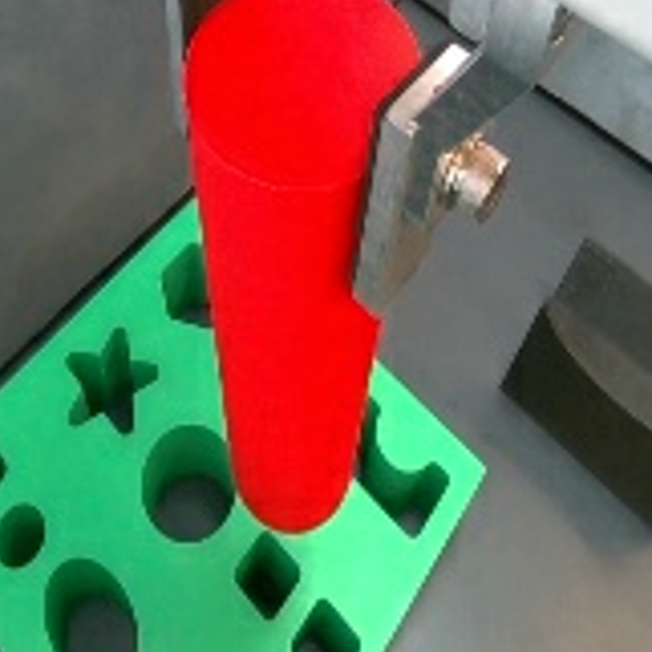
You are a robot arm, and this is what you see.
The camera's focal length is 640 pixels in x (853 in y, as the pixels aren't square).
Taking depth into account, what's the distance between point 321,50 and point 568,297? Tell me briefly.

The estimated distance from point 568,297 to point 321,50 is 0.389 metres.

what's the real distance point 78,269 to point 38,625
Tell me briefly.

The Euclidean distance from point 78,269 to point 38,625 measures 0.201 metres.

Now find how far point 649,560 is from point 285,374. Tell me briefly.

The distance from point 285,374 to point 649,560 is 0.333 metres.

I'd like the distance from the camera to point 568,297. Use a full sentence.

From where the picture was taken, point 568,297 is about 0.488 metres away.

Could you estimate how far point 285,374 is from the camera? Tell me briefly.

Point 285,374 lies at roughly 0.175 metres from the camera.

